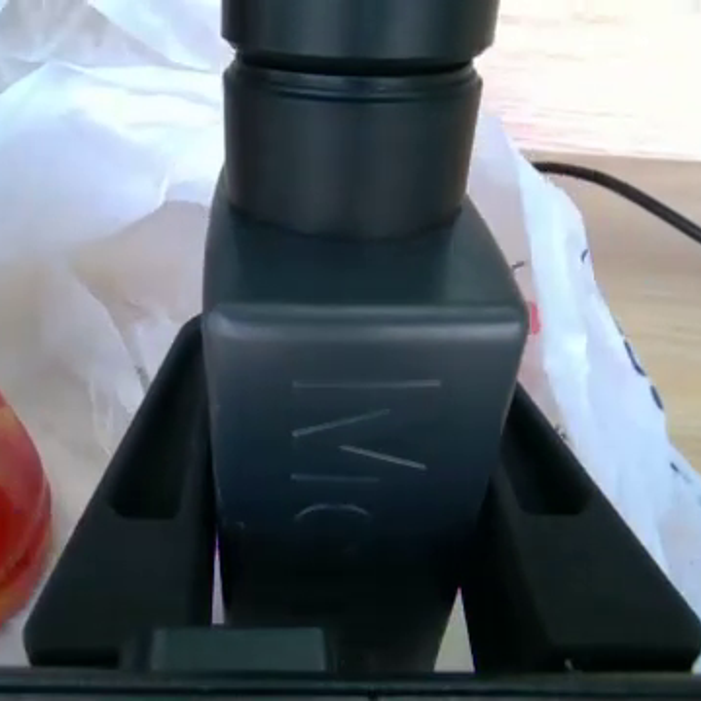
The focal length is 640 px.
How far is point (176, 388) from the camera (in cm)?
10.1
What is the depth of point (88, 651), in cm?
6.3
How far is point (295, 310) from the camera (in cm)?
6.5
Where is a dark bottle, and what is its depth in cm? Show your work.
Location: (367, 320)
Edge pixels: (205, 335), (524, 335)
Apparent size = 524 - 205 = 319 px
Physical size ≈ 3.3 cm
Depth = focal length · physical size / apparent size = 640 · 3.3 / 319 = 6.6 cm
